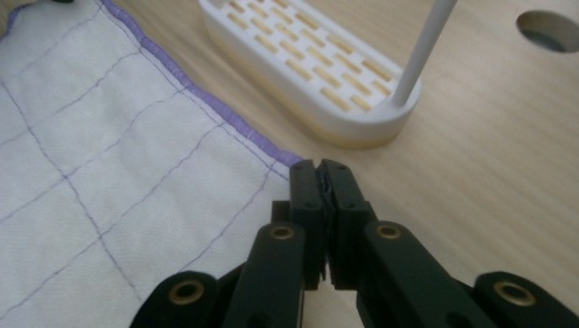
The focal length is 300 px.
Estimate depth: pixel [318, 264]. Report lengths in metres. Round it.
0.08 m

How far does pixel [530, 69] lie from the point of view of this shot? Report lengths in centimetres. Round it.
20 cm

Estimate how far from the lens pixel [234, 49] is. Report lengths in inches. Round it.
8 in

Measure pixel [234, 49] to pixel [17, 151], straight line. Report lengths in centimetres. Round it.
14 cm

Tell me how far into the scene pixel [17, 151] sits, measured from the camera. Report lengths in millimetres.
169 mm

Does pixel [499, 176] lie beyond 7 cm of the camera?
yes

